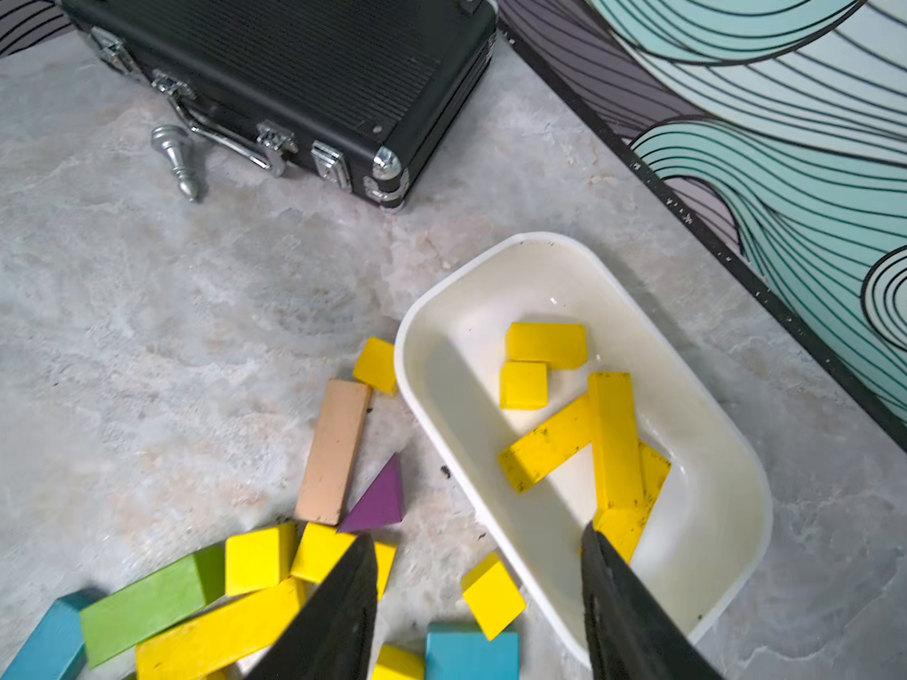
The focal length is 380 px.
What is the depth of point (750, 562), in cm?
22.9
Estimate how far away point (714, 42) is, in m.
0.317
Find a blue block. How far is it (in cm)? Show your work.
Pixel: (463, 657)
Edge pixels: (426, 651), (518, 651)
Apparent span = 518 − 426 = 92 px
Real span ≈ 5.9 cm
Distance = focal length × real span ÷ apparent span = 380 × 5.9 ÷ 92 = 24.4 cm
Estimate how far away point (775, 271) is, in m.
0.376
